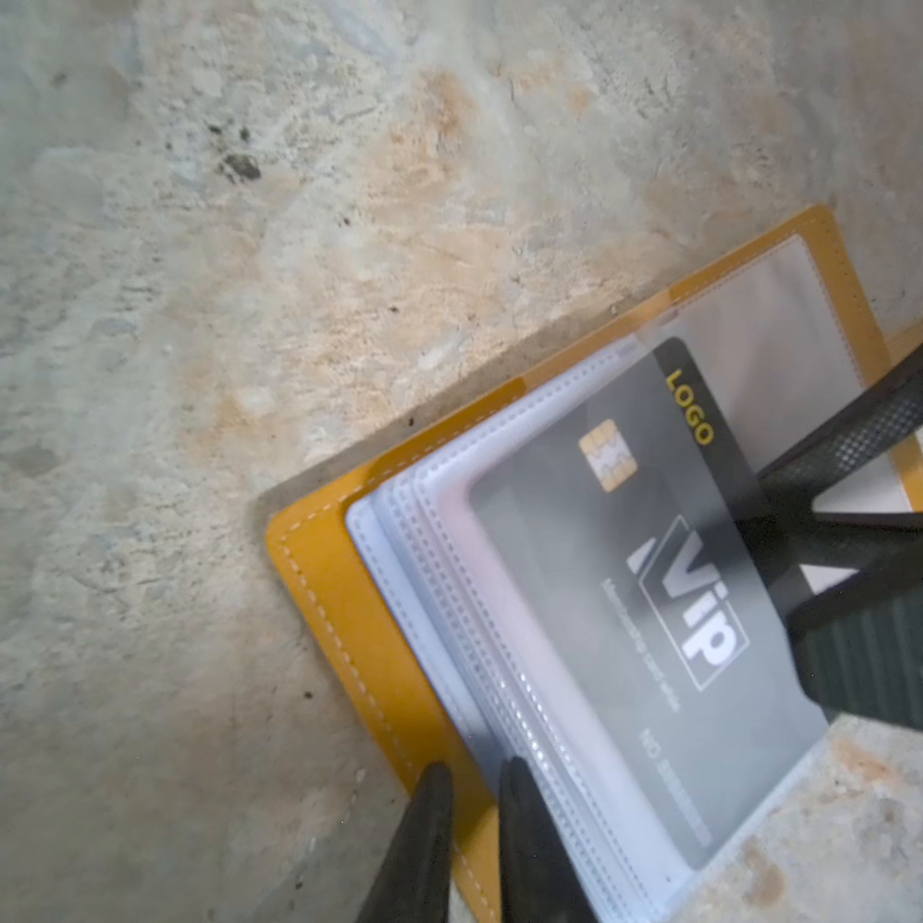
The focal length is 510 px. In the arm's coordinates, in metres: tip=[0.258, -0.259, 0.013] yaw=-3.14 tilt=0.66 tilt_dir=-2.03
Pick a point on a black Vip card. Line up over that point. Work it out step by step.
Black Vip card: at (641, 546)
Where the gripper would land: (466, 789)
Gap right in the picture ≈ 0.031 m
Gap up in the picture ≈ 0.041 m
Picture right, in the arm's axes = (cos(yaw), sin(yaw)) = (cos(-3.14), sin(-3.14)) = (-1.000, -0.002)
Picture up, in the arm's axes = (-sin(yaw), cos(yaw)) = (0.002, -1.000)
Move = gap right × picture right + gap up × picture up = 0.031 × (-1.000, -0.002) + 0.041 × (0.002, -1.000) = (-0.031, -0.041) m
New position = tip + move = (0.258, -0.259) + (-0.031, -0.041) = (0.227, -0.300) m
Length of the move = √((-0.031)² + (-0.041)²) = 0.051 m
Lined up before the move (within 0.02 m)? 0.051 ≥ 0.02, so no
